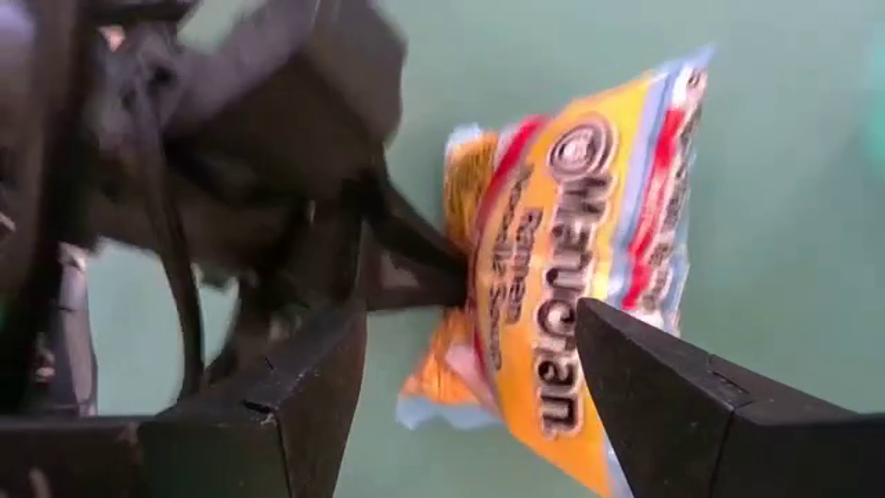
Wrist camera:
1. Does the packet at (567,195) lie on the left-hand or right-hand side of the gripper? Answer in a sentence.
That's right.
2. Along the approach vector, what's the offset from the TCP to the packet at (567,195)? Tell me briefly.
Close to 44 mm.
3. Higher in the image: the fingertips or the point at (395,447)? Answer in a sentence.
In the image, the fingertips appear higher than the point at (395,447).
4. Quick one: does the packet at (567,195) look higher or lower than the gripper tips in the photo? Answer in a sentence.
In the photo, the packet at (567,195) appears higher than the gripper tips.
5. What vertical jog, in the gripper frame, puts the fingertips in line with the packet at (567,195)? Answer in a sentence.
I'd say 21 mm up.
